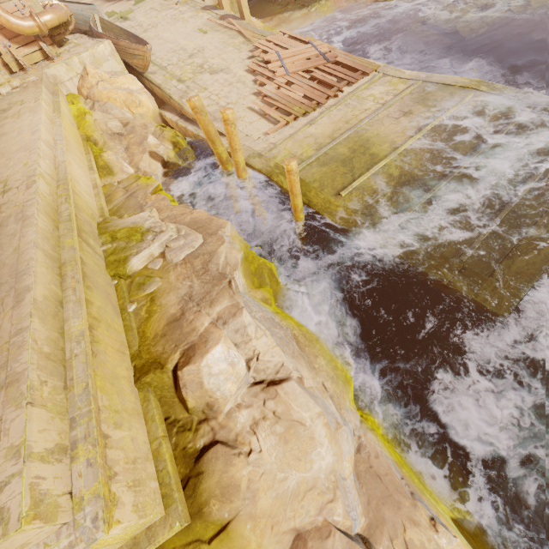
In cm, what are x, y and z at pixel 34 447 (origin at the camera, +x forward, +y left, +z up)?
(204, 178, -128)

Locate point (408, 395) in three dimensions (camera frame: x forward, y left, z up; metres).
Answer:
(4.74, -2.32, -2.10)

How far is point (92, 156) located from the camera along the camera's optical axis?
8203mm

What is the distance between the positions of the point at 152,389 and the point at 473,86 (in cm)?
1172

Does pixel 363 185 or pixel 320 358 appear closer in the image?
pixel 320 358

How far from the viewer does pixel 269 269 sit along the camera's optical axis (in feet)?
19.3

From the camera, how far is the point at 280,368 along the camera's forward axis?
367cm

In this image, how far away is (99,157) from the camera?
841 cm

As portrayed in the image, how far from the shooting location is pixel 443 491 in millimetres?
3525

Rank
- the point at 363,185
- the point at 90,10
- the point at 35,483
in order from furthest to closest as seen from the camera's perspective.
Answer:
1. the point at 90,10
2. the point at 363,185
3. the point at 35,483

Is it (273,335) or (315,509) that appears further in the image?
(273,335)

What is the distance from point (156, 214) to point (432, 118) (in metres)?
8.25

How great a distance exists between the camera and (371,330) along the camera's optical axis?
19.0ft

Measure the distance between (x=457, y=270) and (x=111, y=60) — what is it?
47.9ft

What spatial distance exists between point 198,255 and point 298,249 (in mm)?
3319

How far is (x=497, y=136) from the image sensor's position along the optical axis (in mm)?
7094

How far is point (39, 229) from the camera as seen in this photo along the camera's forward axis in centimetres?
379

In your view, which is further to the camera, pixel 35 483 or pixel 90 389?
pixel 90 389

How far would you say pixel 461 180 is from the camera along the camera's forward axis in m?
6.59

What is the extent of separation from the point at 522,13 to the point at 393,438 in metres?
18.0

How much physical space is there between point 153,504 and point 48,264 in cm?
304

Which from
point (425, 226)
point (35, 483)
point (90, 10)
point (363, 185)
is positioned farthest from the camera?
point (90, 10)

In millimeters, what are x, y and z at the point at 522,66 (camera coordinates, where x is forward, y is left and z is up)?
(10320, -9337, 7821)
